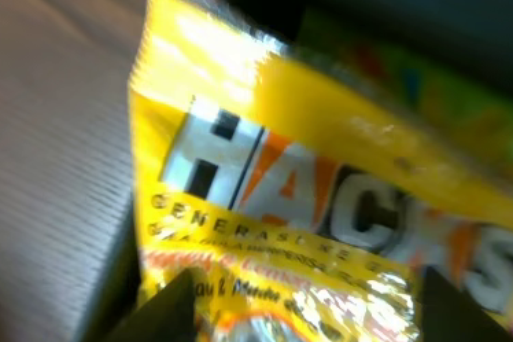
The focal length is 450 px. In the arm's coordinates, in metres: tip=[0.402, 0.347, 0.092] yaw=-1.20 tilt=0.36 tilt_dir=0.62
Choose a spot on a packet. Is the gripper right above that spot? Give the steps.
Packet: pixel (303, 197)
Going straight down, the gripper lands at: (303, 289)
Error right in the picture ≈ 0.000 m
Error up in the picture ≈ 0.022 m
Picture right, in the arm's axes = (cos(yaw), sin(yaw)) = (cos(-1.20), sin(-1.20)) = (0.362, -0.932)
Picture up, in the arm's axes = (-sin(yaw), cos(yaw)) = (0.932, 0.362)
Move = error right * picture right + error up * picture up = 0.000 * (0.362, -0.932) + 0.022 * (0.932, 0.362) = (0.021, 0.008) m
Target = tip + move = (0.402, 0.347) + (0.021, 0.008) = (0.423, 0.355) m
Length of the move = sqrt(0.021^2 + 0.008^2) = 0.022 m
Lined up (within 0.02 m)? 0.022 >= 0.02, so no
